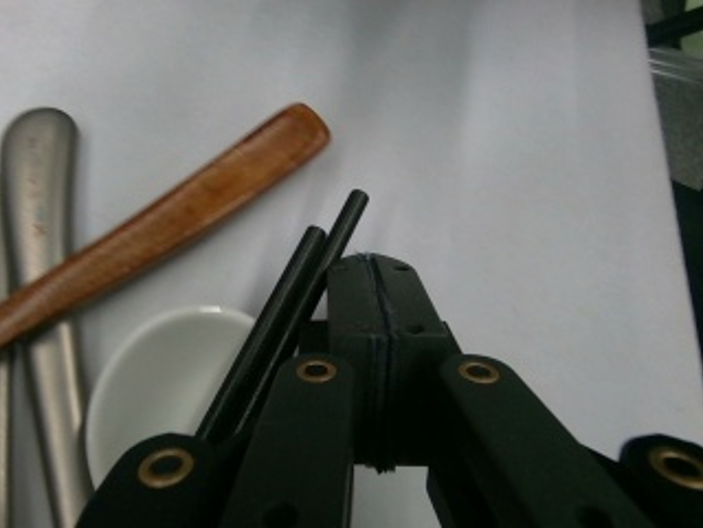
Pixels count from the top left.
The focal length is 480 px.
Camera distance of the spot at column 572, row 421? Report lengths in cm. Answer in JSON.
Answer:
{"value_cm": 12.1}
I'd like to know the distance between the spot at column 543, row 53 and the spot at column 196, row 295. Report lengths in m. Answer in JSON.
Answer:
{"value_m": 0.142}
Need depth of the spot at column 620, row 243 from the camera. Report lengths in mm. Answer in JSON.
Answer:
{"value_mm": 144}
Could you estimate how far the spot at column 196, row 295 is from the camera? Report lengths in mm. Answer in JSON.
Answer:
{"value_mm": 116}
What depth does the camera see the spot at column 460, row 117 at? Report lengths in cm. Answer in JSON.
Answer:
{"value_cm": 15.1}
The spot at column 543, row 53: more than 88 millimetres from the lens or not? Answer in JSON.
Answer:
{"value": true}
